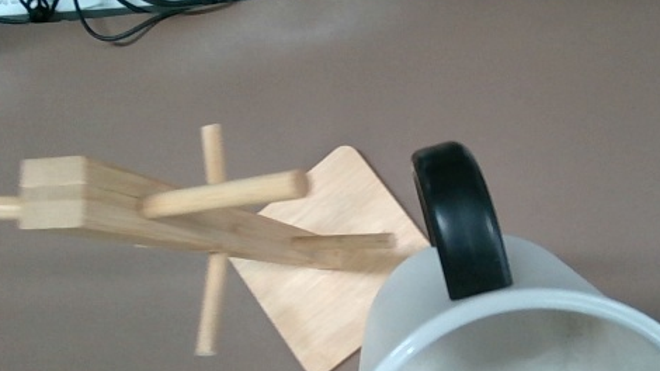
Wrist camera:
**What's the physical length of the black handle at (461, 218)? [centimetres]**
3.8

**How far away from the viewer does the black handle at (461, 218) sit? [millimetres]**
126

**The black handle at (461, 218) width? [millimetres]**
16

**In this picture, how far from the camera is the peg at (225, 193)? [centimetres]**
19.0

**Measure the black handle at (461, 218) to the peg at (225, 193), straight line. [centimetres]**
9.8

